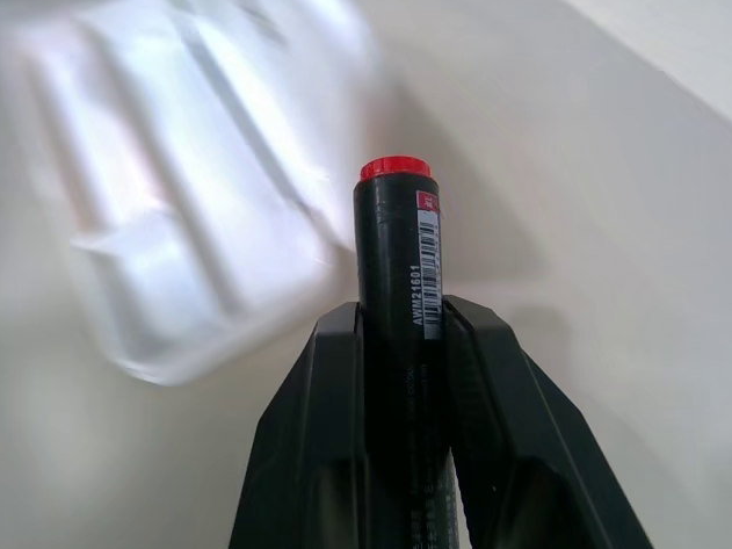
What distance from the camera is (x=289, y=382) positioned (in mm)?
72

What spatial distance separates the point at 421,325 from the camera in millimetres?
84

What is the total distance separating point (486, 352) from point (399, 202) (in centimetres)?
3.4

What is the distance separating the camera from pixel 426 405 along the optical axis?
0.08 metres

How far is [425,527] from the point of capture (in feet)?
0.25

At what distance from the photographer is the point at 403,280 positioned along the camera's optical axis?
0.09m

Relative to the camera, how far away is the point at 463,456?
0.07 m

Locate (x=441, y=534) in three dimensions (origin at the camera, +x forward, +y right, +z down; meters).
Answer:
(0.078, 0.013, 0.045)

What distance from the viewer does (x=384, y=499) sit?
0.08 meters

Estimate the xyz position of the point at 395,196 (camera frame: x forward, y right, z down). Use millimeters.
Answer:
(90, 6, -15)

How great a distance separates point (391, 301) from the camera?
8.5 cm

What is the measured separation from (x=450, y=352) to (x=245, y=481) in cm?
3.9

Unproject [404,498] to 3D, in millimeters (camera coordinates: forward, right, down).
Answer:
(78, 7, 38)

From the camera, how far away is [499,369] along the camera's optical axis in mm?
67

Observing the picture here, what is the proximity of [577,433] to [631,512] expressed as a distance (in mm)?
11
